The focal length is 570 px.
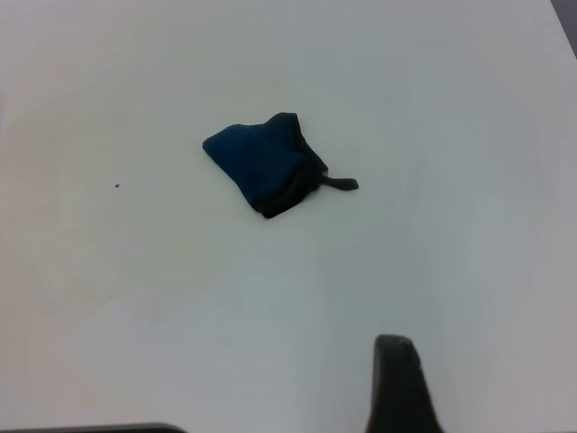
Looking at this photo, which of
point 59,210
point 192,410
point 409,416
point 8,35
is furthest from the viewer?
point 8,35

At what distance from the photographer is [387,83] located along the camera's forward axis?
644 mm

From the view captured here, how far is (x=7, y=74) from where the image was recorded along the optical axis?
67.5 centimetres

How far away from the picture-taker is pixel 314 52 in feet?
2.22

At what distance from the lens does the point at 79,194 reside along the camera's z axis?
0.58 meters

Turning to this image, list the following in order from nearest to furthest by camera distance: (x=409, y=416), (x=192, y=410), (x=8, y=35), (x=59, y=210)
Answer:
(x=409, y=416) < (x=192, y=410) < (x=59, y=210) < (x=8, y=35)

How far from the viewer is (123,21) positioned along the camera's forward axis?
71.6 cm

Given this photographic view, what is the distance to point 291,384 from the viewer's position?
1.544 feet

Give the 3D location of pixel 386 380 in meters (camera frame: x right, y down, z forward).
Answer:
(0.018, 0.030, 0.103)

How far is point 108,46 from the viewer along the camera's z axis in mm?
694

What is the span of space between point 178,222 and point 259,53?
9.61 inches

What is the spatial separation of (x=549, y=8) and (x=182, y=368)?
59.8cm

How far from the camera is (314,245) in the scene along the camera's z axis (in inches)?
21.20

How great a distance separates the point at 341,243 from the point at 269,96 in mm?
204

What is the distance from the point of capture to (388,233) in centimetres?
54.2

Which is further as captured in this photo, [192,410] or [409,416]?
[192,410]

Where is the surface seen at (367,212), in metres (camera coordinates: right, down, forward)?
(0.077, -0.004, 0.556)

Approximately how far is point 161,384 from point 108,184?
22.0 cm

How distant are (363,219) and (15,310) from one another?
331 mm

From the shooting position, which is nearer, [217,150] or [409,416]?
[409,416]

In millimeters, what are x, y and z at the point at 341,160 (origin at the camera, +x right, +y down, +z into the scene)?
(55, -58, 589)

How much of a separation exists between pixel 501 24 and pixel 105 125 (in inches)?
18.82

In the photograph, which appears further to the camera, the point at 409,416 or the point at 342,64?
the point at 342,64
